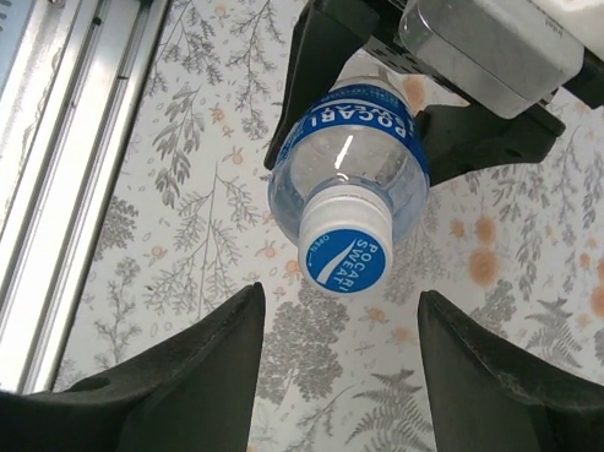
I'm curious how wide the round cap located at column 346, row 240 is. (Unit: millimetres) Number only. 28
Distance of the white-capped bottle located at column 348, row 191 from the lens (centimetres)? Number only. 15.4
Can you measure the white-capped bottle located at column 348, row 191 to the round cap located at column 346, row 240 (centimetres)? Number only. 1.9
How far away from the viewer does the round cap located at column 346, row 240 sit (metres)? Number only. 0.144
